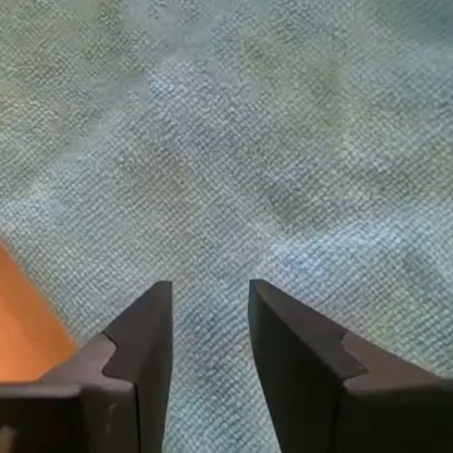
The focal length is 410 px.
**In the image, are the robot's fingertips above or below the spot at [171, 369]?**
Above.

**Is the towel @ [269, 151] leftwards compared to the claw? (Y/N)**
N.

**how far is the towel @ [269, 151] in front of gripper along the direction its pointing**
0.033 metres.

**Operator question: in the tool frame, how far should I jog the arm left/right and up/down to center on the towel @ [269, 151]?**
Right 0.019 metres / up 0.033 metres.

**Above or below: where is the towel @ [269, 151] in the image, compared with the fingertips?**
Above.

